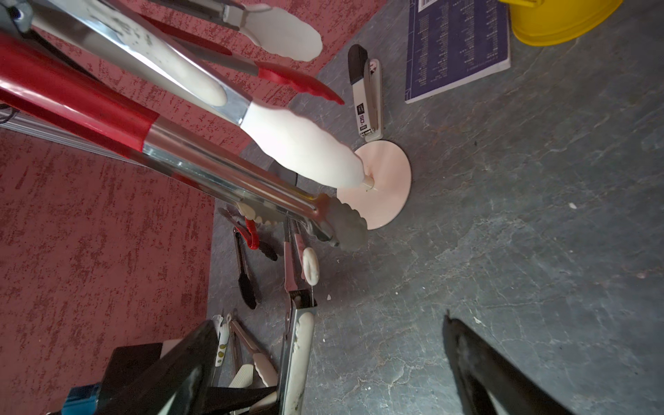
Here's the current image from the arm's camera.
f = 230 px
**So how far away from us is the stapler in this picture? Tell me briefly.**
Looking through the camera, the stapler is about 14.7 inches away.

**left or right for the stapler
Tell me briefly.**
The side of the gripper that the stapler is on is the right.

